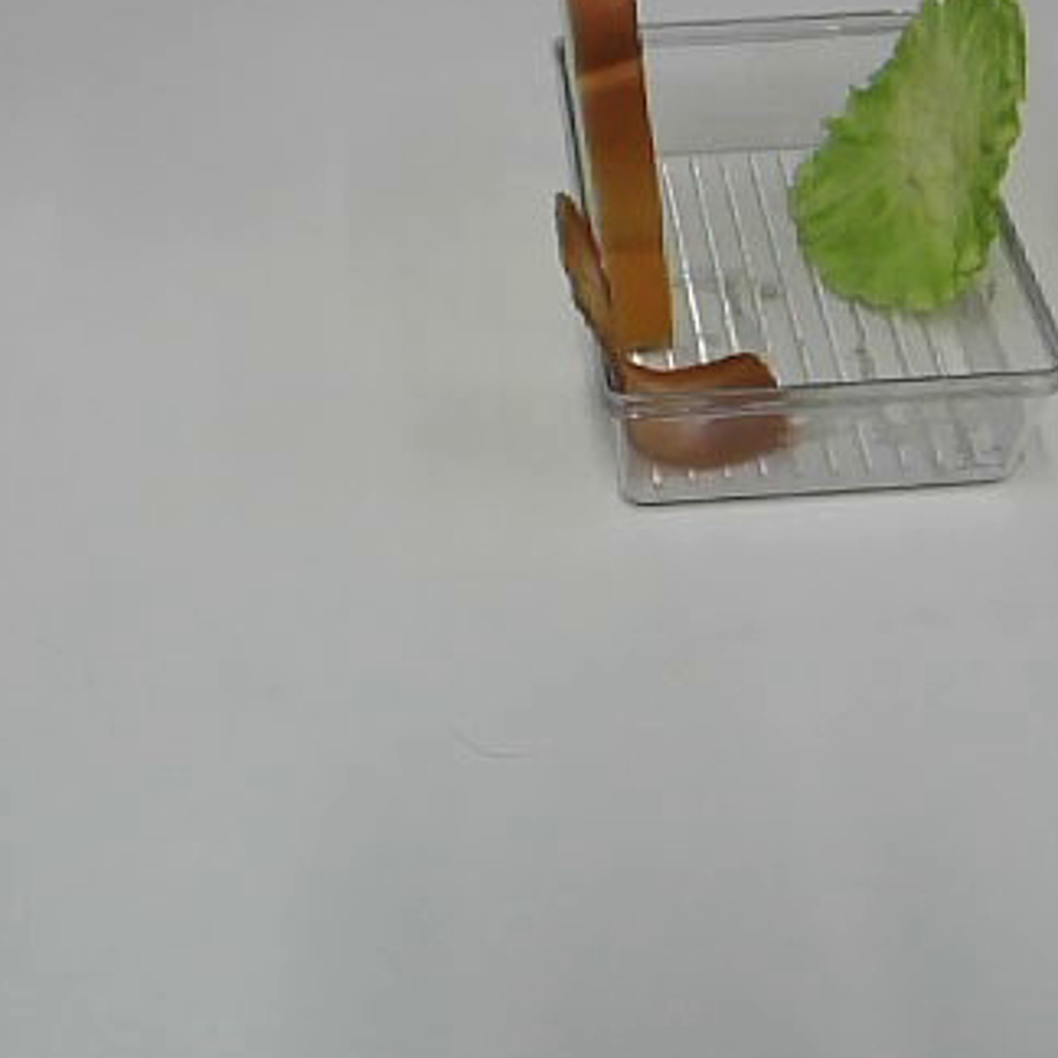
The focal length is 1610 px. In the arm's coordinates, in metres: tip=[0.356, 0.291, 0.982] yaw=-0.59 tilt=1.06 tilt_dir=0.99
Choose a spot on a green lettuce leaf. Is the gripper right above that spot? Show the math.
Green lettuce leaf: pixel (896, 197)
Spot straight below the gripper: below the picture
Gap right in the picture ≈ 0.101 m
Gap up in the picture ≈ 0.369 m
Picture right, in the arm's axes = (cos(yaw), sin(yaw)) = (cos(-0.59), sin(-0.59)) = (0.831, -0.556)
Picture up, in the arm's axes = (-sin(yaw), cos(yaw)) = (0.556, 0.831)
Move = gap right * picture right + gap up * picture up = 0.101 * (0.831, -0.556) + 0.369 * (0.556, 0.831) = (0.289, 0.250) m
Goal = tip + move = (0.356, 0.291) + (0.289, 0.250) = (0.645, 0.541) m
Length of the move = sqrt(0.289^2 + 0.250^2) = 0.382 m
Lined up (within 0.02 m)? 0.382 >= 0.02, so no
